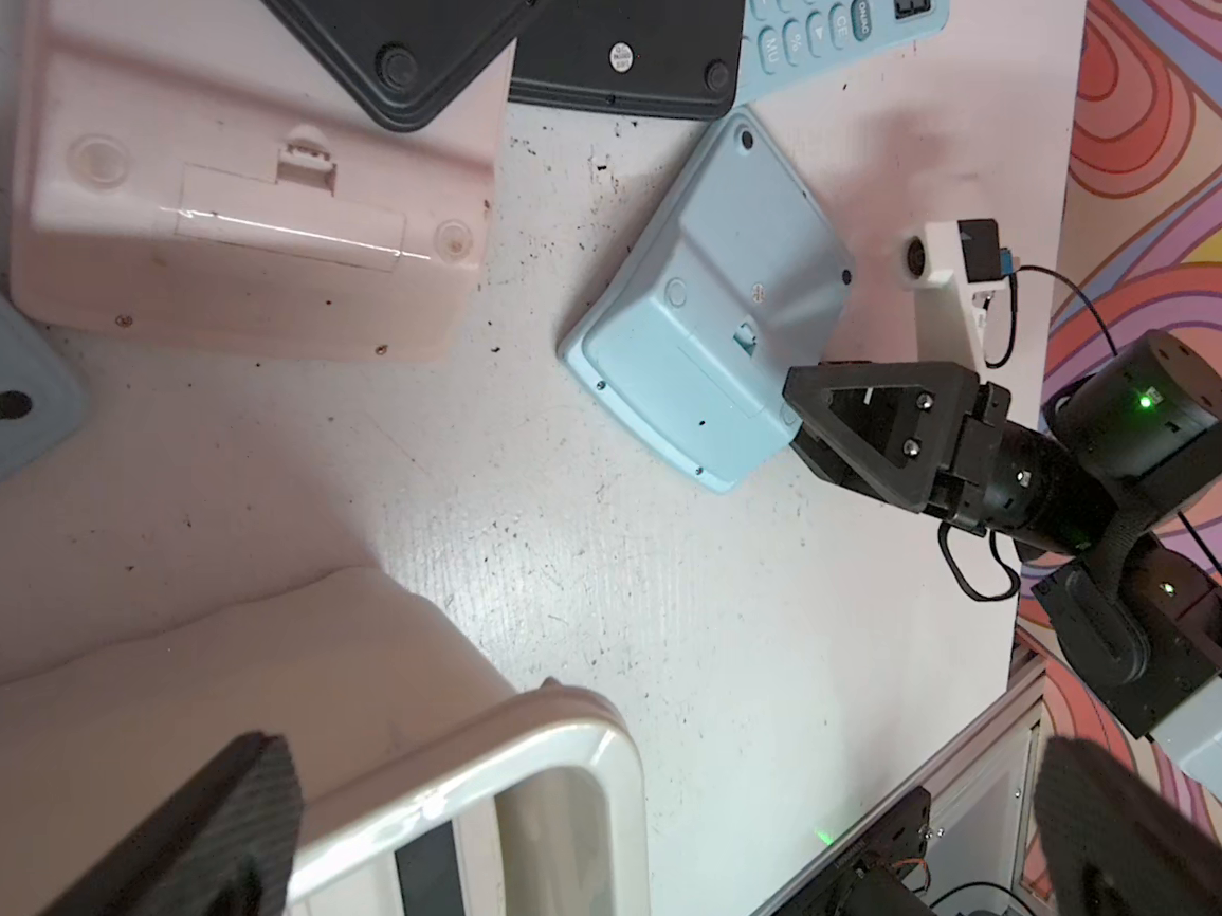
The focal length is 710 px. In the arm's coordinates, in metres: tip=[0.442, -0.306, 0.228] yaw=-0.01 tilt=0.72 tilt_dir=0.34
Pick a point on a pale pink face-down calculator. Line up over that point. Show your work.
Pale pink face-down calculator: at (232, 193)
Where the gripper would land: (328, 419)
Offset right in the picture ≈ -0.024 m
Offset up in the picture ≈ 0.073 m
Picture right, in the arm's axes = (cos(yaw), sin(yaw)) = (cos(-0.01), sin(-0.01)) = (1.000, -0.010)
Picture up, in the arm's axes = (-sin(yaw), cos(yaw)) = (0.010, 1.000)
Move = offset right × picture right + offset up × picture up = -0.024 × (1.000, -0.010) + 0.073 × (0.010, 1.000) = (-0.023, 0.073) m
Goal = tip + move = (0.442, -0.306) + (-0.023, 0.073) = (0.419, -0.233) m
Length of the move = √((-0.023)² + 0.073²) = 0.077 m
Already lined up (within 0.02 m)? 0.077 ≥ 0.02, so no
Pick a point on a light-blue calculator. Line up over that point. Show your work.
Light-blue calculator: at (712, 305)
Where the gripper would land: (328, 419)
Offset right in the picture ≈ 0.158 m
Offset up in the picture ≈ 0.026 m
Picture right, in the arm's axes = (cos(yaw), sin(yaw)) = (cos(-0.01), sin(-0.01)) = (1.000, -0.010)
Picture up, in the arm's axes = (-sin(yaw), cos(yaw)) = (0.010, 1.000)
Move = offset right × picture right + offset up × picture up = 0.158 × (1.000, -0.010) + 0.026 × (0.010, 1.000) = (0.158, 0.024) m
Goal = tip + move = (0.442, -0.306) + (0.158, 0.024) = (0.600, -0.282) m
Length of the move = √(0.158² + 0.024²) = 0.160 m
Already lined up (within 0.02 m)? 0.160 ≥ 0.02, so no
